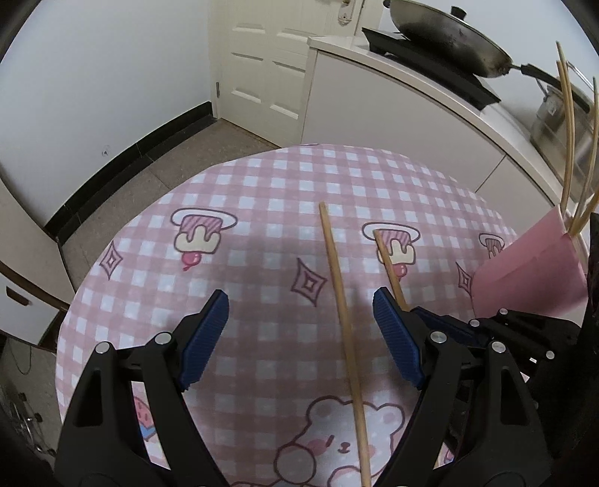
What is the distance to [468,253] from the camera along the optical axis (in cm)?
18.4

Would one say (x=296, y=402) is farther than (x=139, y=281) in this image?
No

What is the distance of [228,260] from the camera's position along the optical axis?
0.499 feet

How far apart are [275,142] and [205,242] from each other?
1264mm

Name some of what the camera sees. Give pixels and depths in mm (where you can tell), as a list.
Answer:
- white counter (412, 97): 302 mm
- dark wok (449, 38)
- pink holder (532, 270)
- pink checked tablecloth (262, 195): 186 mm
- longer-looking chopstick (339, 296): 146 mm
- steel pot (558, 116)

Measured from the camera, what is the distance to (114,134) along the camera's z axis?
0.888m

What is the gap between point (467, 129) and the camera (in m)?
0.274

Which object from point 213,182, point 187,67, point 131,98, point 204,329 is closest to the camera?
point 204,329

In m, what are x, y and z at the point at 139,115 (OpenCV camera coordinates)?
(-0.926, -0.663, 0.964)

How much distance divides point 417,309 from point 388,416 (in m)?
0.076

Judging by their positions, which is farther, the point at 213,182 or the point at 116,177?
the point at 116,177

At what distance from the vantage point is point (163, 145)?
3.943ft

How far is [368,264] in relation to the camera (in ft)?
0.539

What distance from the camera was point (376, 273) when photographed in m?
0.161

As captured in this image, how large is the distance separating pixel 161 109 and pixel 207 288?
1441 millimetres

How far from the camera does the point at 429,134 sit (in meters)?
0.327

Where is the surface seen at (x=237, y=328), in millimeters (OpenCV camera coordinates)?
(-39, 60, 129)

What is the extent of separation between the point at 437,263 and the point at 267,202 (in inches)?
5.99
